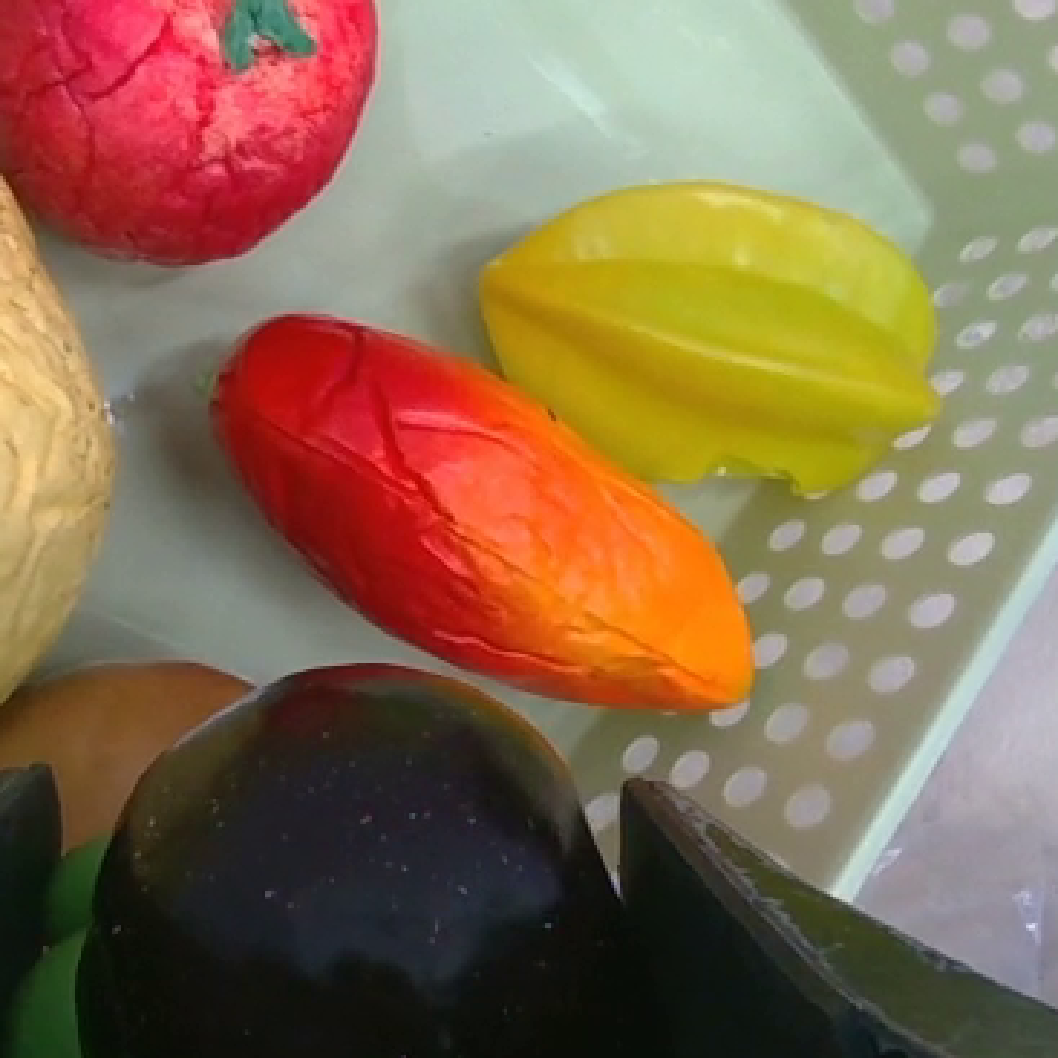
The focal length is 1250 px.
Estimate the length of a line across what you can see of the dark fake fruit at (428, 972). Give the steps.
Real size ≈ 5.4 cm
Edge pixels: (82, 972), (635, 972)
Size in the image = 635 − 82 = 553 px
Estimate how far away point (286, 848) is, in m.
0.113
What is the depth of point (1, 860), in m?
0.127
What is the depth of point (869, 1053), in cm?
7.3
